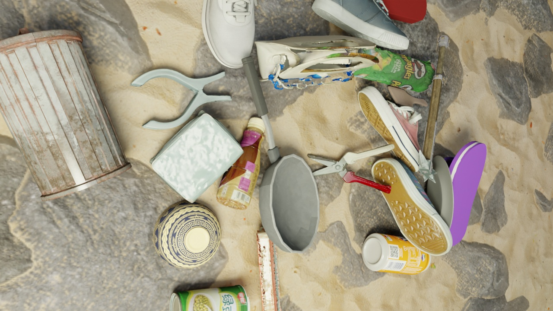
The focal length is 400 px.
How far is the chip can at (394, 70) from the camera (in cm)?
86.3
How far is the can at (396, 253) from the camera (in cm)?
86.4
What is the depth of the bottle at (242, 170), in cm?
70.4
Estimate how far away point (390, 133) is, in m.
0.818
